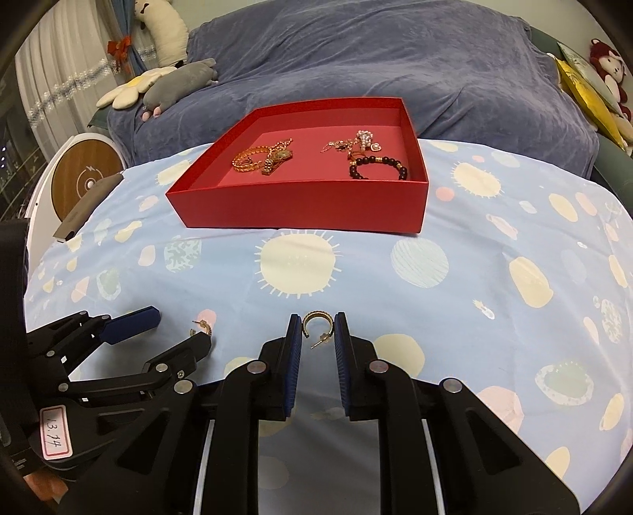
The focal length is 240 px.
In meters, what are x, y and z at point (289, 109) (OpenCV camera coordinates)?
(-0.044, -0.237, 0.338)

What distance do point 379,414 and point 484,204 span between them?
230mm

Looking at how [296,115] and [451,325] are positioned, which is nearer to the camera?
[451,325]

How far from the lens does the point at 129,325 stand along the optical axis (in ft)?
0.458

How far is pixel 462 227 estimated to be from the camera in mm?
187

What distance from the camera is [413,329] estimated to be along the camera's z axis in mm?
144

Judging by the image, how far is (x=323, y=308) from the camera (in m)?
0.163

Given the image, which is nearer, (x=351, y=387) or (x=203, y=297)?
(x=351, y=387)

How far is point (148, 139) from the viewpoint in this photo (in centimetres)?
83.1

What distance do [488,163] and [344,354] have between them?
12.45 inches

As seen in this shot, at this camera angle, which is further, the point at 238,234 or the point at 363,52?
the point at 363,52

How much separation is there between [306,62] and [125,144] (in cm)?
97.3

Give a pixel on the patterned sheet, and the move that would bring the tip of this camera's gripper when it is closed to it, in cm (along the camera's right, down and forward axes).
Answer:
(475,277), offset (12.0, -2.1, 2.8)

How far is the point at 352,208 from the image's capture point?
0.180 m

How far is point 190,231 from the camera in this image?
0.781 ft

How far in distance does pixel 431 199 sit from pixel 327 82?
0.649 metres

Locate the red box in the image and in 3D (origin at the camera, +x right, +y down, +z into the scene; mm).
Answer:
(301, 206), at (-12, -40, 188)

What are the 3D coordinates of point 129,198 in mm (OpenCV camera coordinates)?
(-329, -104, 328)

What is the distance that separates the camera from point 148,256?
0.223 m
